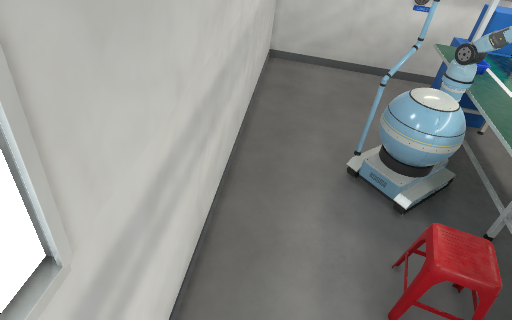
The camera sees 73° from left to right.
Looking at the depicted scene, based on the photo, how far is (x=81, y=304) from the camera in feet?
2.37

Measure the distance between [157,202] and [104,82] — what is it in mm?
525

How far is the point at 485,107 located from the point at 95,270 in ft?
7.69

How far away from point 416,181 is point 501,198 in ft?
2.66

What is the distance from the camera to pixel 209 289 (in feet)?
5.94

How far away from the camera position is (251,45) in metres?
2.60

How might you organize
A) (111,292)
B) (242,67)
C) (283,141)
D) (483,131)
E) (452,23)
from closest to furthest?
(111,292), (242,67), (283,141), (483,131), (452,23)

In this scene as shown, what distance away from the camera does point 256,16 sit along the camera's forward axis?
8.422ft

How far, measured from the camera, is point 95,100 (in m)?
0.63

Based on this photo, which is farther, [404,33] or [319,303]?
[404,33]

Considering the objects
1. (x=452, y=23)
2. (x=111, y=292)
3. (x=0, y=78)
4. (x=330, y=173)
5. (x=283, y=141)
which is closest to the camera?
(x=0, y=78)

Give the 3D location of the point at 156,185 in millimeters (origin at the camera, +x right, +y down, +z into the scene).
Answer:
(-301, 77, 1052)

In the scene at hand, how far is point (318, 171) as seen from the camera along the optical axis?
8.808 ft

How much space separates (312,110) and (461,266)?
2144 millimetres

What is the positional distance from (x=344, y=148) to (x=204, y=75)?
187.8cm

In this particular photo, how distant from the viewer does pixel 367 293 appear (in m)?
1.90

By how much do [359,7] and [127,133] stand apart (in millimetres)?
3806

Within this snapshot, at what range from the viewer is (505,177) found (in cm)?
290.7

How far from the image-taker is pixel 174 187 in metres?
1.25

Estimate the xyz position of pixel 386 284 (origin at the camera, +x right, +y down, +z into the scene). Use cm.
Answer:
(73.4, 70.1, 195.5)

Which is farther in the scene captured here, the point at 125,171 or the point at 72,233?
the point at 125,171

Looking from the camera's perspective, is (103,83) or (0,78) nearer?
(0,78)

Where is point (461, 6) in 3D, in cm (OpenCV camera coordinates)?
(220.5, -164.7, 372.8)
